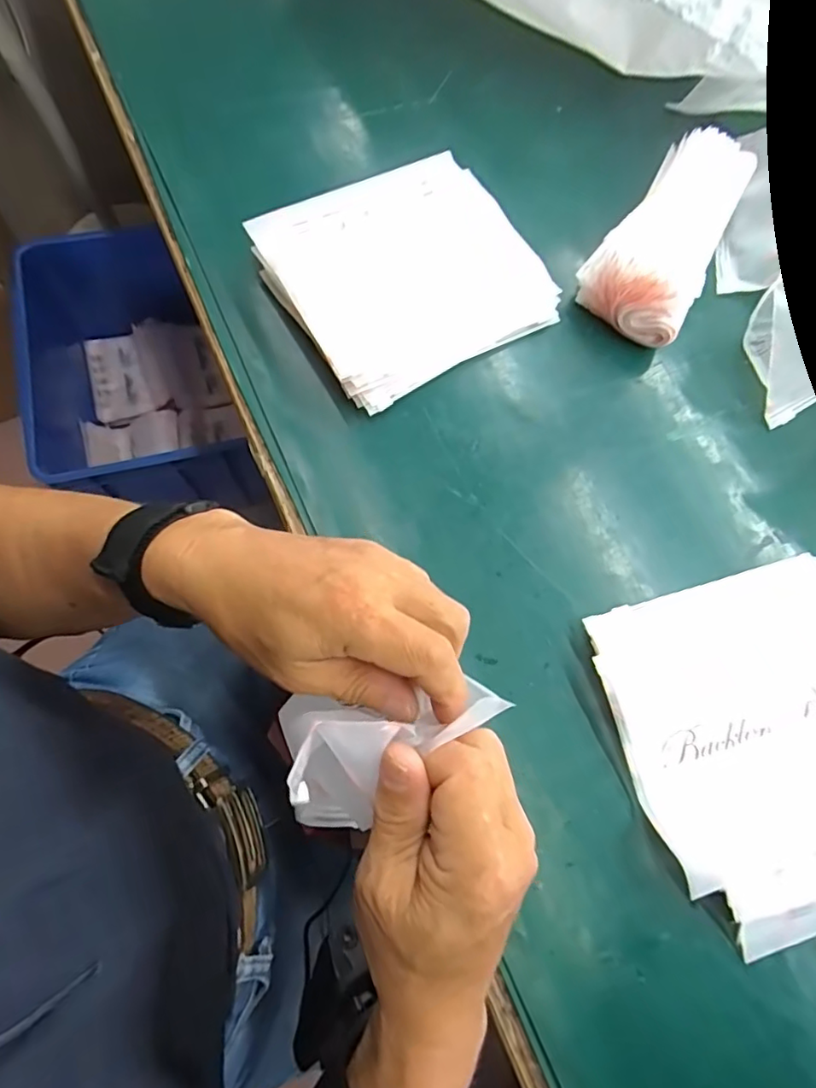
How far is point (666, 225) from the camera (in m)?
0.438
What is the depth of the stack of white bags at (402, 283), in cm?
44.6
